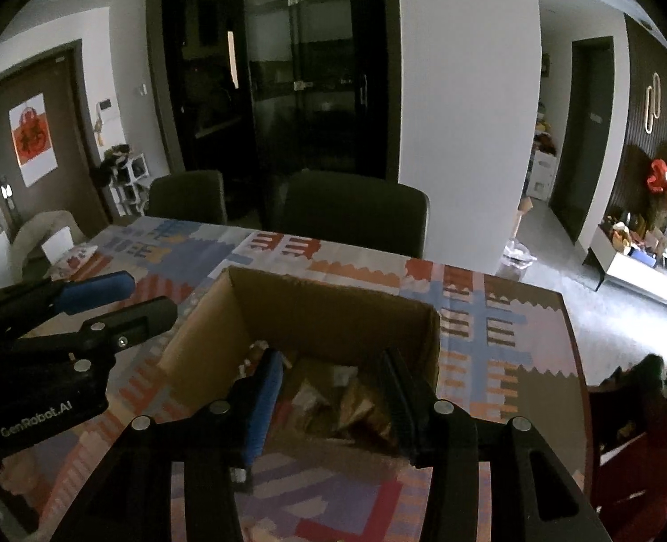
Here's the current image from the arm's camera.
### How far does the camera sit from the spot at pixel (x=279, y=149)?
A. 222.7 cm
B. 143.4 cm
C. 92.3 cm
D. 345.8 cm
B

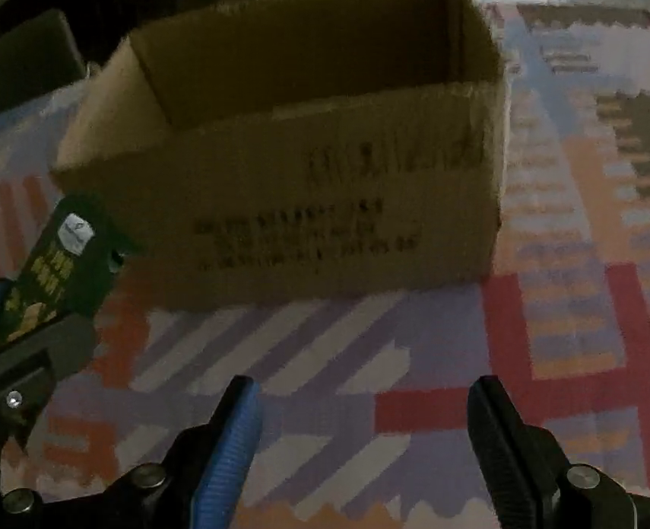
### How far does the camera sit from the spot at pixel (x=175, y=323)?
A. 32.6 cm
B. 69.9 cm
A

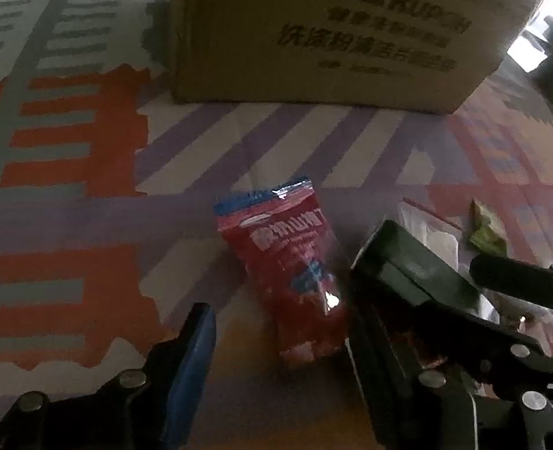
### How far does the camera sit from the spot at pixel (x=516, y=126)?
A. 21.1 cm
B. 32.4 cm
B

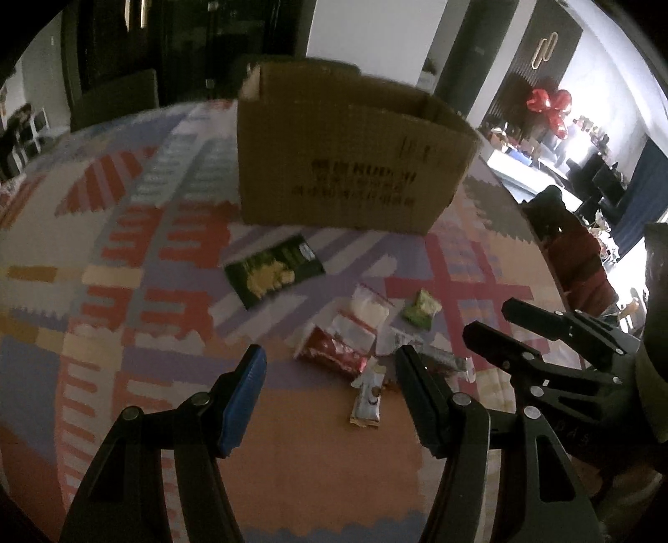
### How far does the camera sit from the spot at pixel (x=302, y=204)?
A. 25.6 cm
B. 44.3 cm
A

